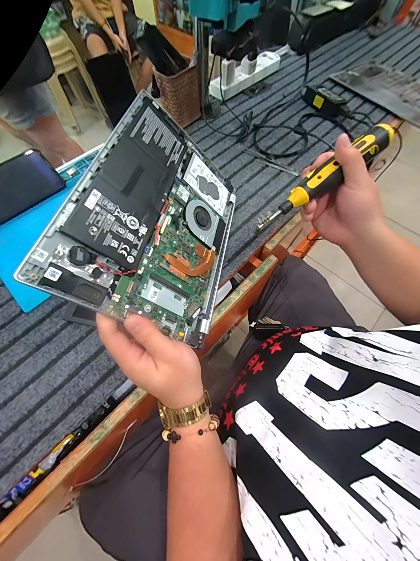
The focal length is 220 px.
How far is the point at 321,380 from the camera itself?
11.64 inches

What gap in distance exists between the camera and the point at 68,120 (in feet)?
5.241

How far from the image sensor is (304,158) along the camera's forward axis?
50.2 cm

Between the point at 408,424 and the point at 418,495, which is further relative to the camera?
the point at 408,424

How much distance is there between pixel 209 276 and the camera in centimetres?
36.0

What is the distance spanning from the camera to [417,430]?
195 mm

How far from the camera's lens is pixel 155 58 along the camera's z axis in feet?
1.393

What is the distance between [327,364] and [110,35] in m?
2.086

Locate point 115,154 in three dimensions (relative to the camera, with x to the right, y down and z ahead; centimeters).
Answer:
(-11.9, -15.8, 27.1)

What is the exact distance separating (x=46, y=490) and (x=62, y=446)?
0.159 metres

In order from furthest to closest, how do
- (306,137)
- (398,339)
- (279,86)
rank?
(279,86)
(306,137)
(398,339)

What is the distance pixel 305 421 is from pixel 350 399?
59 mm

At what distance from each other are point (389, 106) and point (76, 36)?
6.573 feet

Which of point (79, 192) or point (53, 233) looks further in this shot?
point (79, 192)

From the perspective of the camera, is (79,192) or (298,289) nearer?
(79,192)

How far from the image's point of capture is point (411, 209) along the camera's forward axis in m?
1.464

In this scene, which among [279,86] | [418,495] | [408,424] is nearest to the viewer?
[418,495]

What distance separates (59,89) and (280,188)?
187.1 cm

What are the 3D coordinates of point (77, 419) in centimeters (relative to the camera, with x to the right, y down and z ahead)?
(-17.4, 18.1, 28.3)

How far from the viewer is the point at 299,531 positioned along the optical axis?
17.8 cm

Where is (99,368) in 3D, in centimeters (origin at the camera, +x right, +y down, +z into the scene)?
(-15.7, 12.4, 30.7)

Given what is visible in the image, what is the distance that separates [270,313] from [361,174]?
1.133 feet

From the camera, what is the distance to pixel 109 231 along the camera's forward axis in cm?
24.3
